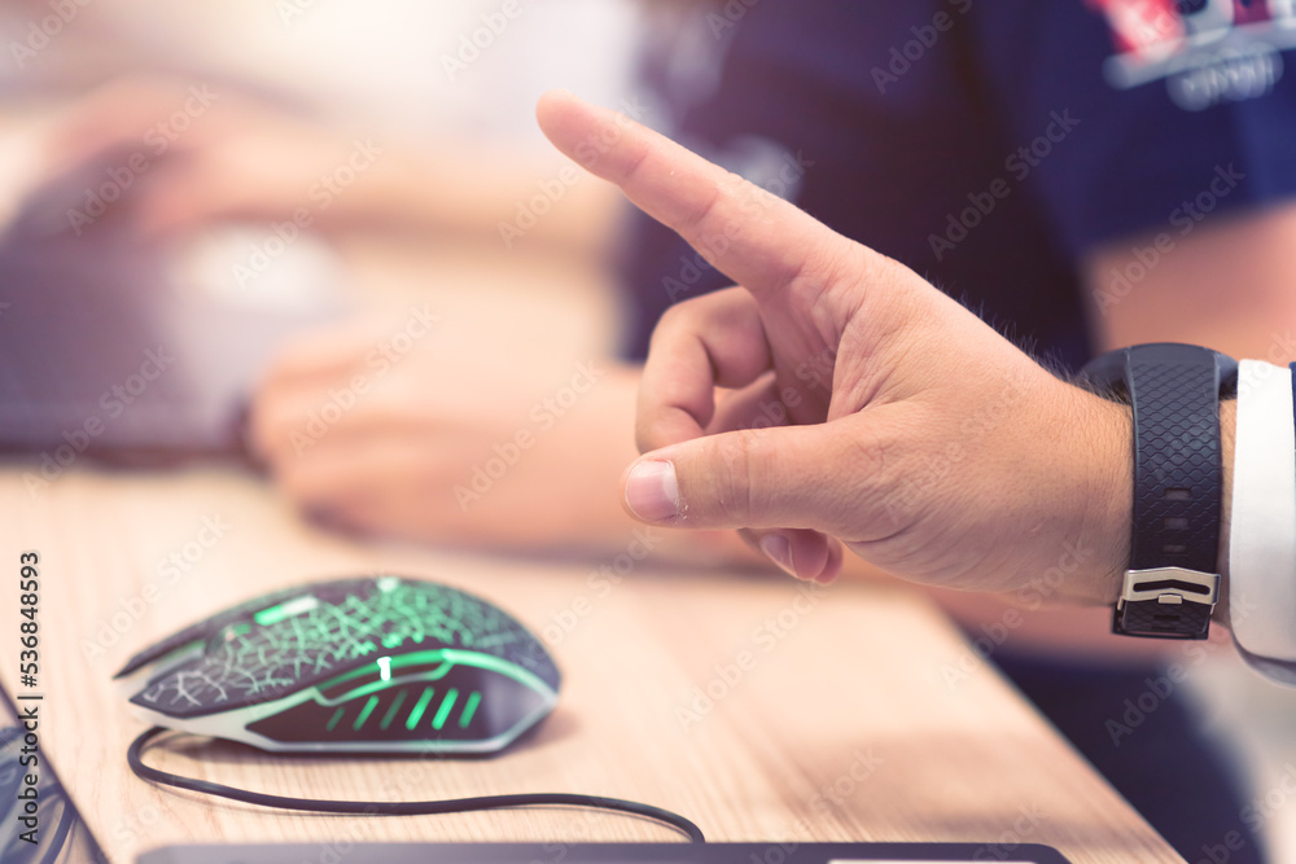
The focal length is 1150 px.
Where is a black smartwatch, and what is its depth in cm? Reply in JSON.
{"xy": [1172, 485], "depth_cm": 27.1}
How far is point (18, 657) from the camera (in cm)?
29.5
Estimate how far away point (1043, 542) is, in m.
0.278
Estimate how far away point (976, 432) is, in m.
0.270
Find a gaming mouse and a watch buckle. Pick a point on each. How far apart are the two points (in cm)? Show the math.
Gaming mouse: at (353, 672), depth ≈ 26.9 cm
Watch buckle: at (1170, 587), depth ≈ 27.6 cm
Offset across the image ≈ 19.5 cm
Depth offset = 27.6 - 26.9 = 0.7 cm
Straight-line distance = √(offset across the image² + depth offset²) = √(19.5² + 0.7²) = 19.5 cm
